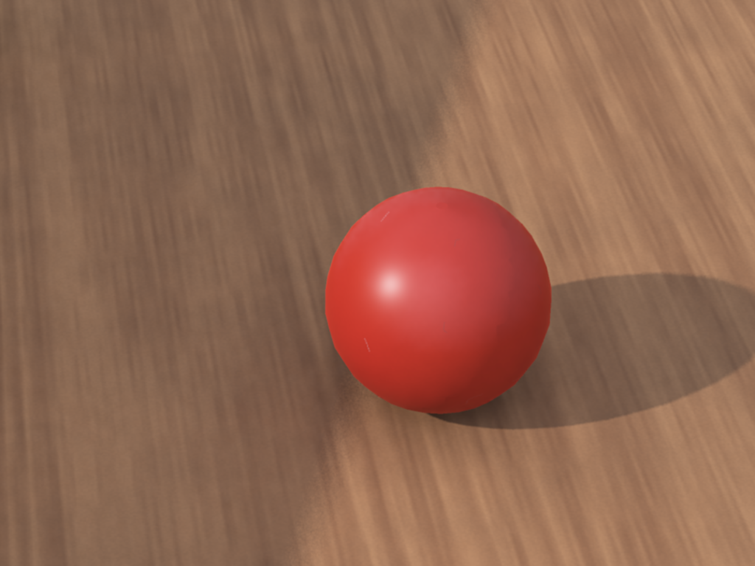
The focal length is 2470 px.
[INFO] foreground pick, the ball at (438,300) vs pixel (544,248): ball at (438,300)
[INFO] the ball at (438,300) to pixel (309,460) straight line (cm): 5
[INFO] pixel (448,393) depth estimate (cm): 60
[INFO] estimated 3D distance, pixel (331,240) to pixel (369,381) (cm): 9
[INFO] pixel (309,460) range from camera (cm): 61
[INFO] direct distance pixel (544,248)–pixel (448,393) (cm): 10
